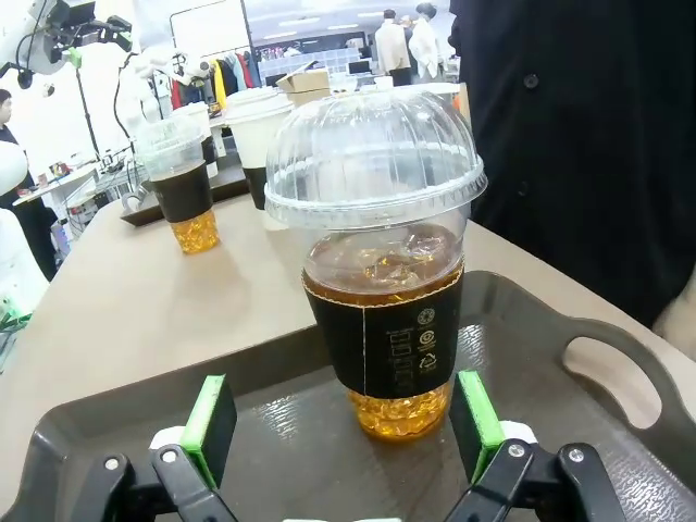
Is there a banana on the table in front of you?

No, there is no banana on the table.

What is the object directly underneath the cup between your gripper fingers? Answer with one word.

Tray

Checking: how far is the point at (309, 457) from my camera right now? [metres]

Close to 0.211 m.

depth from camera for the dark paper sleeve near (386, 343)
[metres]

Depth: 0.162 m.

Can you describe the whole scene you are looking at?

A clear plastic cup with a domed lid, a dark sleeve and an amber-brown drink stands in front of your open gripper, whose fingers have green edges. More cups stand further back on the pale table, and someone in dark clothing is close by on the right. Behind them is a bright room with a robot arm, hanging clothes, cardboard boxes and a few other people.

